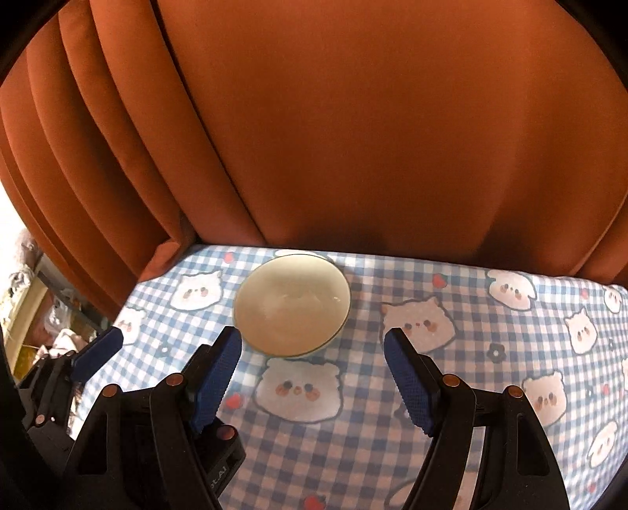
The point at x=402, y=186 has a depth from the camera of 25.8 cm.
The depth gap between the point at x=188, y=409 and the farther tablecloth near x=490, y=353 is 16.8 cm.
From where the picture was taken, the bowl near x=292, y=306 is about 28.9 cm away.
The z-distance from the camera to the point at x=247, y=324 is 24.9 cm.
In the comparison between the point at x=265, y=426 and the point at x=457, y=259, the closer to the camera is the point at x=265, y=426.
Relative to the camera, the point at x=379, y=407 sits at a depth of 22.3 cm.
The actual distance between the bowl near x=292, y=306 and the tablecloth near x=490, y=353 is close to 26.5 cm.
